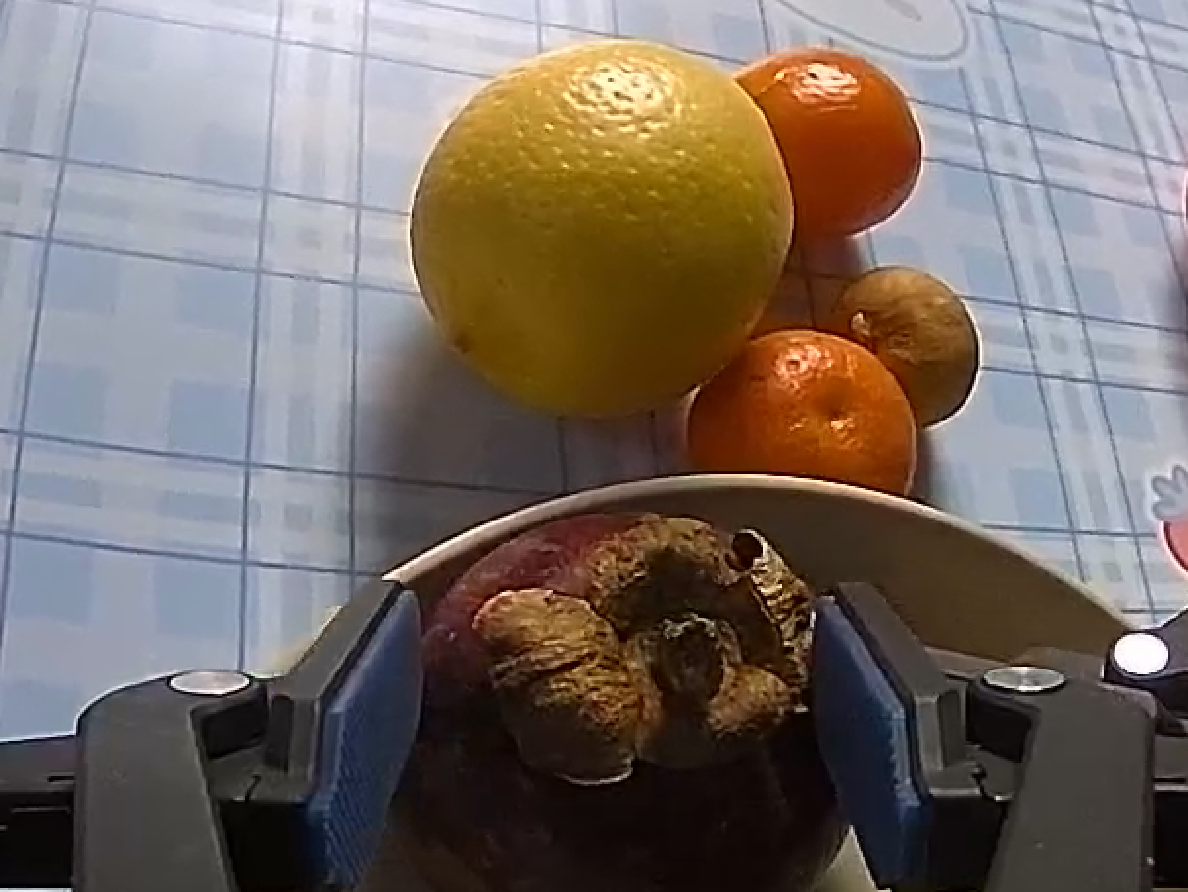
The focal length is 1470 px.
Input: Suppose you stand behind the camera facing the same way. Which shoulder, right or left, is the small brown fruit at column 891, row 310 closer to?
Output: Right
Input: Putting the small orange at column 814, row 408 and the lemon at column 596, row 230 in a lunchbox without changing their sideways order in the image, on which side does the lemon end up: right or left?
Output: Left
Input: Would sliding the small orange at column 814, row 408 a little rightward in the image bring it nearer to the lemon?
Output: No
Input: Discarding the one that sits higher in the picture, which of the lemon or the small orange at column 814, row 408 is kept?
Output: The small orange
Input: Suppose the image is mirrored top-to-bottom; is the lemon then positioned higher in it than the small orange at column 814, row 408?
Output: No
